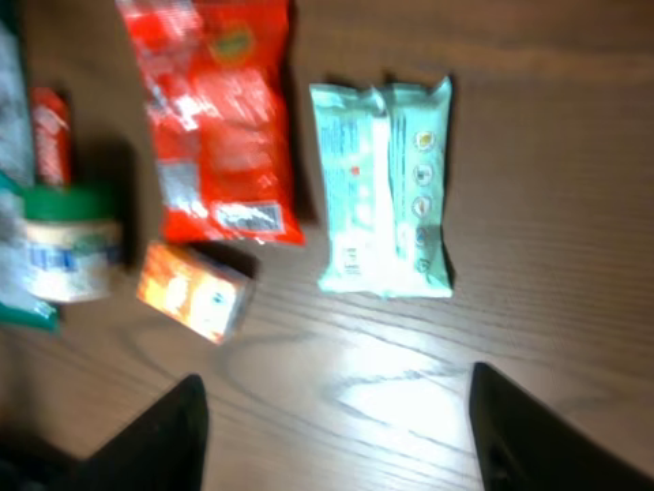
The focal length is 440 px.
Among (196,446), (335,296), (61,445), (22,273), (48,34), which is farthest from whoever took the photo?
(61,445)

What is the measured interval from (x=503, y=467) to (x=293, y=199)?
24.5cm

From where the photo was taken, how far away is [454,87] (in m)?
0.259

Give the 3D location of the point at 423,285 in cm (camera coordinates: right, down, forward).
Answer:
(5.9, 2.5, 27.0)

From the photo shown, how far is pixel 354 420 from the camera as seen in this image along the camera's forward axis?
0.330 meters

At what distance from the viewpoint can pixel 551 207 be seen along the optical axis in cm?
25.5

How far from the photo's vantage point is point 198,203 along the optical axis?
0.948 feet

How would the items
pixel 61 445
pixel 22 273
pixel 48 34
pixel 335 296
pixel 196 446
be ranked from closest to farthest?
pixel 196 446 < pixel 335 296 < pixel 48 34 < pixel 22 273 < pixel 61 445

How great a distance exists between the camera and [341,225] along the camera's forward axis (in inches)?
10.71

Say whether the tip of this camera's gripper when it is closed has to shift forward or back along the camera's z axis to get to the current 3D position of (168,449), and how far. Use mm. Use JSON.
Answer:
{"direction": "back", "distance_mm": 22}

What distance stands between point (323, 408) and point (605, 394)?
18.9cm

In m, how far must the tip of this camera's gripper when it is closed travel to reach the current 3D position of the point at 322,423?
0.266

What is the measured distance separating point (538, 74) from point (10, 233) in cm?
43.4

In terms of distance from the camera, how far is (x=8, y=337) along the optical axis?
0.446 metres

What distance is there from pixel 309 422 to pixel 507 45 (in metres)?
0.292

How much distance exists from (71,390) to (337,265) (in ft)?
1.062

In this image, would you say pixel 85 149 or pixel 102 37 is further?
pixel 85 149

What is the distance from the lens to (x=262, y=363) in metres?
0.347

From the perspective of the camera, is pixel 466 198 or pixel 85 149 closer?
pixel 466 198

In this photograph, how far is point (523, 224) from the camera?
262 mm

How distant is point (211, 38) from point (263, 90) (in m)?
0.049

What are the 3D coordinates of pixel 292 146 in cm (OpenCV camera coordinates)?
(-2.3, -6.7, 30.0)

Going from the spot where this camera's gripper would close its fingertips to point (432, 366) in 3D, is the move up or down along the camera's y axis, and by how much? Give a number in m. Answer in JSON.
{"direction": "down", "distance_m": 0.048}

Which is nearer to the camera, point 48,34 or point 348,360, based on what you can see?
point 348,360

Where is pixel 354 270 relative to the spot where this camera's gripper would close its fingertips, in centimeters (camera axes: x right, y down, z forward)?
(1.7, -1.9, 18.3)

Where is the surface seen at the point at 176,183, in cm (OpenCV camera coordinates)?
(-9.9, -4.1, 29.2)

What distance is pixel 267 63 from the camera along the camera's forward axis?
0.268 m
